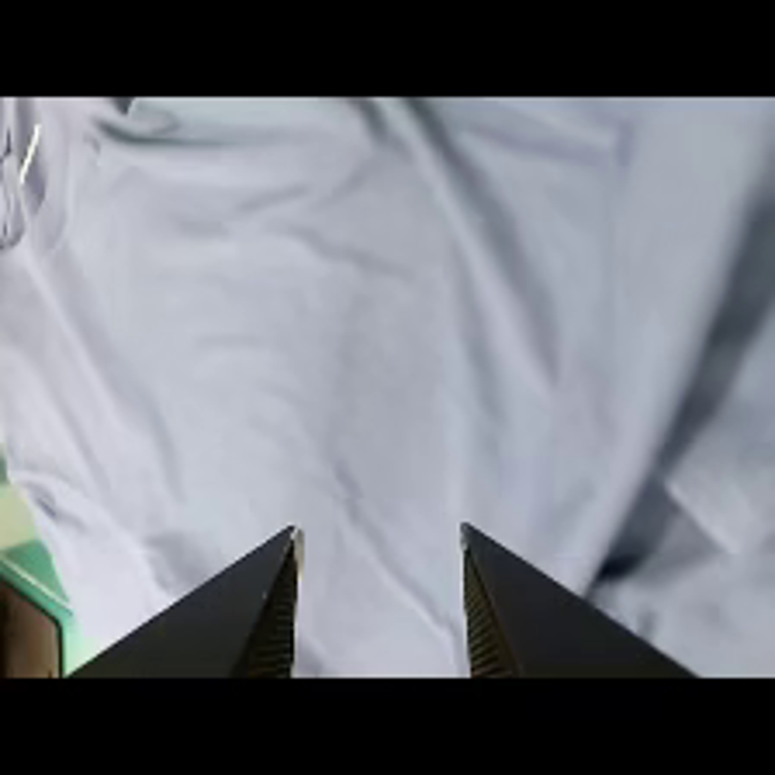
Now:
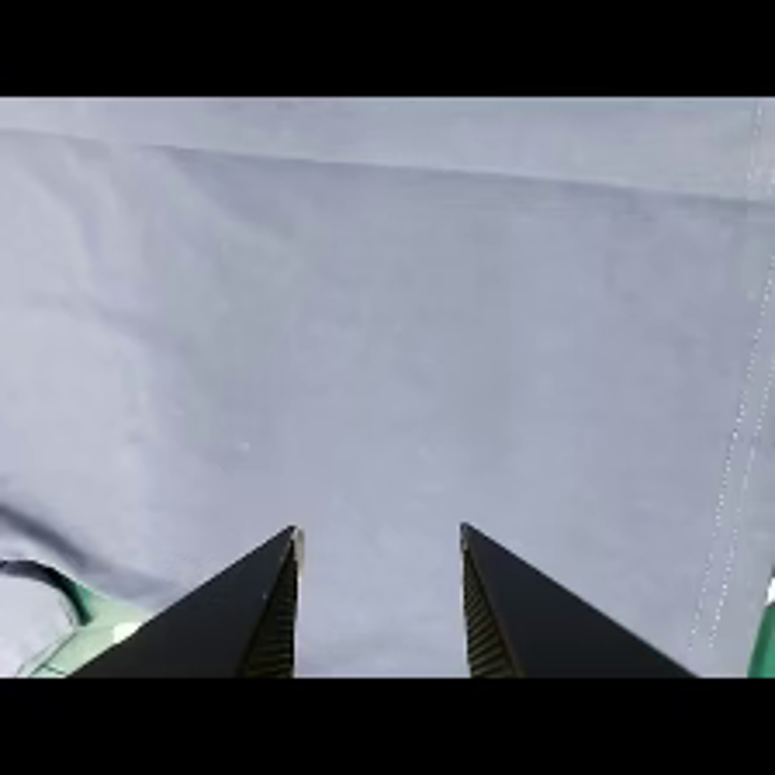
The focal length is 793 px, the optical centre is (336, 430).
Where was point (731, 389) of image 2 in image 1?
out of view
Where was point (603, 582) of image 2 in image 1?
out of view
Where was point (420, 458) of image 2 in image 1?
hidden
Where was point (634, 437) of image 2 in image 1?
out of view
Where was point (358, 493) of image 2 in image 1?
hidden
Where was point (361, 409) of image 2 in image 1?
hidden
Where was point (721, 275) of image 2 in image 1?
out of view
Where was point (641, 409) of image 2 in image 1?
out of view
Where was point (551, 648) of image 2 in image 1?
on the gripper
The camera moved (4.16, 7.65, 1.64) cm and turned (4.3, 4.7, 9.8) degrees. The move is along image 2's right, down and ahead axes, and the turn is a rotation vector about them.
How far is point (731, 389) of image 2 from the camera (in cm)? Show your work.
Match in image 1: out of view, so can't triangulate
Depth ~ 26.4 cm
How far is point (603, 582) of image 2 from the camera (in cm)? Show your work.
Match in image 1: out of view, so can't triangulate
Depth ~ 30.6 cm
